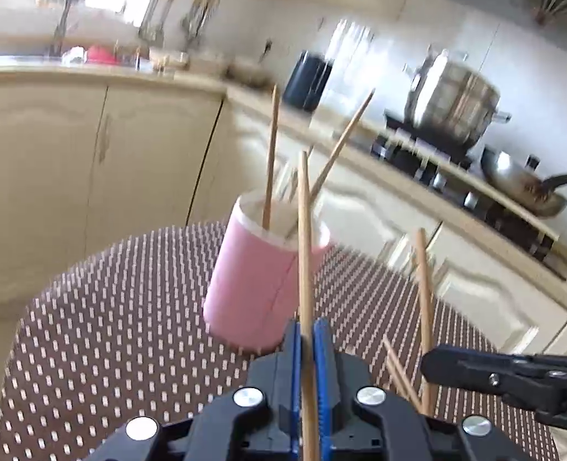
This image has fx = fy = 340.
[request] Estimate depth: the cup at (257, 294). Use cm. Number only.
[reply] 26.4
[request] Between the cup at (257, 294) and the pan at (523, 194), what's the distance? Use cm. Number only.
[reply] 81.1
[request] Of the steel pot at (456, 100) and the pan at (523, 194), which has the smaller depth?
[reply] pan
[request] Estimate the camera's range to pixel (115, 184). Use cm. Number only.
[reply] 93.8
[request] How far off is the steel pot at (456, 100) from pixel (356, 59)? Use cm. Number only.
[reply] 66.2
